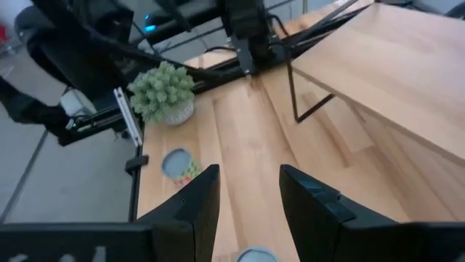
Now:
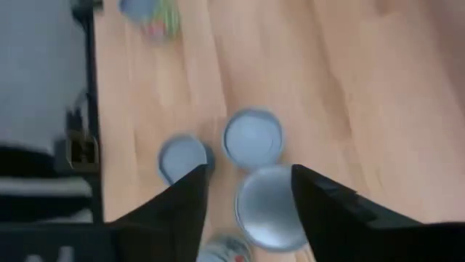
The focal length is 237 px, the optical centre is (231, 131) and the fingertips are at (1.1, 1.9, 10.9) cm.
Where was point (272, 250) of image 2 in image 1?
out of view
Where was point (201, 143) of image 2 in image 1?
out of view
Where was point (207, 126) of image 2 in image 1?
[223, 260]
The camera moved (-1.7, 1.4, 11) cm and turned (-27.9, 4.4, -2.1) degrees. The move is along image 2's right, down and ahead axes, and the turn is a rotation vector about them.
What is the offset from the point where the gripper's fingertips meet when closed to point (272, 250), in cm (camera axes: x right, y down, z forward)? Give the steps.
In image 1: out of view, so can't triangulate
Estimated depth: about 18.1 cm
Right of the camera = (x - centre x) * depth / focal length = (272 - 231) * 18.1 / 237 = 3.1 cm
Down from the camera = (y - centre y) * depth / focal length = (250 - 131) * 18.1 / 237 = 9.1 cm
From the fingertips = (right, down, depth) - fingertips = (3.1, 9.1, 18.1) - (1.1, 1.9, 10.9) = (2.0, 7.2, 7.2) cm
If I closed now, would that point be between the fingertips? no
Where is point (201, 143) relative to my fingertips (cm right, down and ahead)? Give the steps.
In image 1: out of view, so can't triangulate
Estimated depth: about 27.7 cm
Right of the camera = (x - centre x) * depth / focal length = (201 - 231) * 27.7 / 237 = -3.5 cm
Down from the camera = (y - centre y) * depth / focal length = (143 - 131) * 27.7 / 237 = 1.4 cm
From the fingertips = (right, down, depth) - fingertips = (-3.5, 1.4, 27.7) - (1.1, 1.9, 10.9) = (-4.6, -0.5, 16.8) cm
If I closed now, would that point be between the fingertips? no
